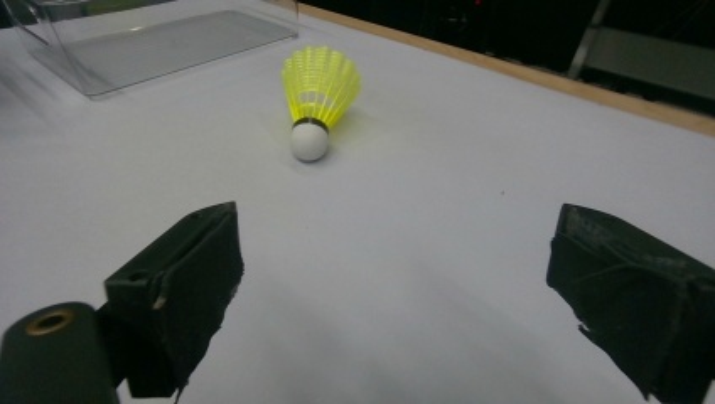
[request] Estimate the camera's range to the point at x=378, y=53. (Unit: centimetres) Roughly is fine.
[reply] 43
[request] Tell me how far into the scene the point at x=182, y=332 sits, measured from the camera. (Unit: centimetres) Roughly is fine.
[reply] 6
[request] Measure the point at x=540, y=278 to the point at x=378, y=53, straight line. (Unit: centimetres) Roughly is fine.
[reply] 33
[request] Would the point at x=648, y=302 be farther from the viewpoint than the point at x=540, y=278?
[reply] No.
